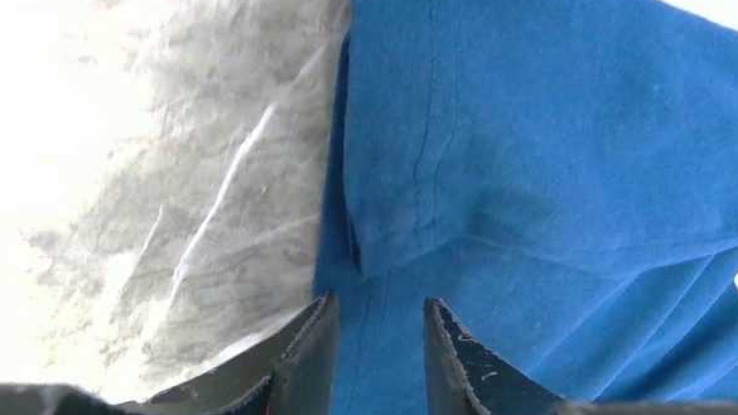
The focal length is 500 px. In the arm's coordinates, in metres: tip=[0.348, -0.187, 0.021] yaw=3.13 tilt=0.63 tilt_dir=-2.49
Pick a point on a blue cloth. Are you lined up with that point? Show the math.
Blue cloth: at (568, 155)
Spot straight below the gripper: (372, 297)
Offset right in the picture ≈ 0.061 m
Offset up in the picture ≈ 0.040 m
Picture right, in the arm's axes = (cos(yaw), sin(yaw)) = (cos(3.13), sin(3.13)) = (-1.000, 0.012)
Picture up, in the arm's axes = (-sin(yaw), cos(yaw)) = (-0.012, -1.000)
Move = offset right × picture right + offset up × picture up = 0.061 × (-1.000, 0.012) + 0.040 × (-0.012, -1.000) = (-0.061, -0.039) m
Goal = tip + move = (0.348, -0.187) + (-0.061, -0.039) = (0.287, -0.226) m
Length of the move = √((-0.061)² + (-0.039)²) = 0.072 m
Lined up (within 0.02 m)? 0.072 ≥ 0.02, so no
